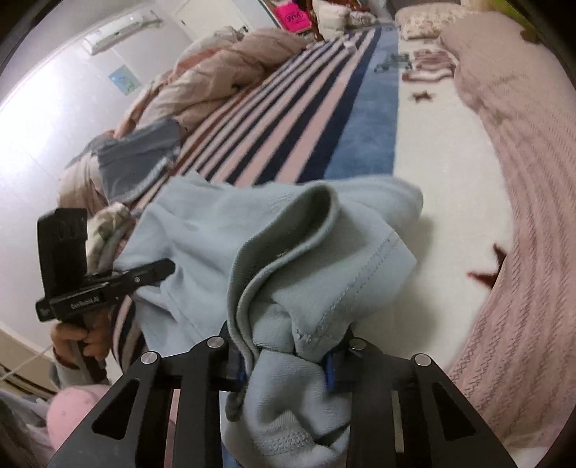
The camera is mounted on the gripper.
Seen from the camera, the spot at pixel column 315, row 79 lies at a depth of 402 mm.
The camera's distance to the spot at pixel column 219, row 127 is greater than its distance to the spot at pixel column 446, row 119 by 359 mm.
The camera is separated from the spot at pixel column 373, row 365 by 64 mm.
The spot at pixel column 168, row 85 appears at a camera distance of 588 mm.
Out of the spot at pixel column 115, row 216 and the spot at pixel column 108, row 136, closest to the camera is the spot at pixel column 115, row 216.
